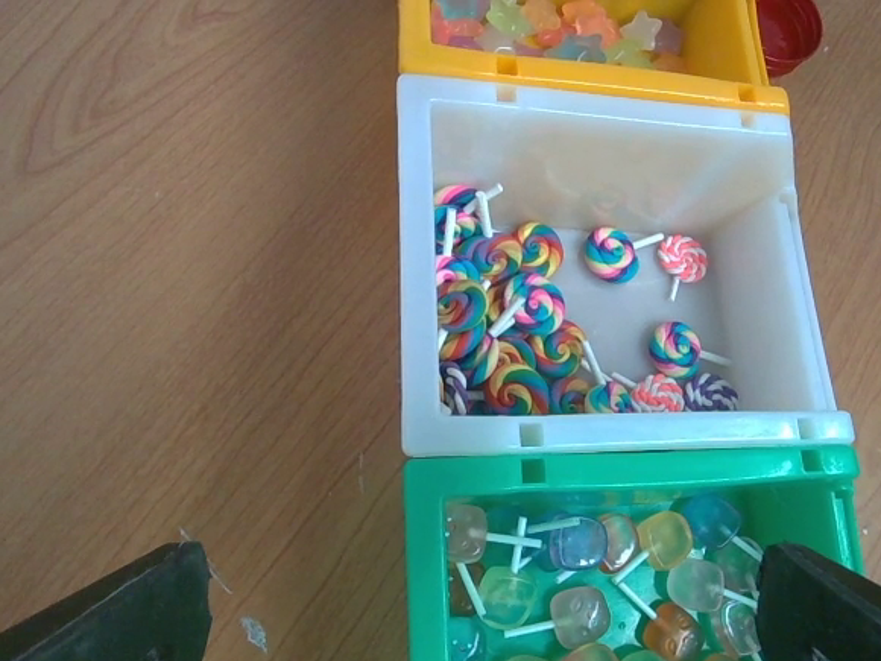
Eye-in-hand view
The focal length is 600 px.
Which way should I jog the tool to line it up with the yellow bin near column 714, row 53, left or right? Use a full sentence.
Answer: From the hand's current position, the yellow bin near column 714, row 53 is to the right.
Along the direction of approach, how far does the red round lid near column 792, row 26 lie ahead of the tips? Use a full sentence.
Answer: The gripper's remaining advance to be level with the red round lid near column 792, row 26 is 314 mm.
I need to line up with the white bin near column 582, row 163. How far sideways? Use a full sentence.
Answer: Seen from the wrist camera, the white bin near column 582, row 163 is offset from the fingertips by 37 mm to the right.
Distance the end effector must still advance to draw level with the yellow bin near column 714, row 53? Use a full sentence.
Answer: The forward distance from the fingertips along the approach axis to the yellow bin near column 714, row 53 is 249 mm.
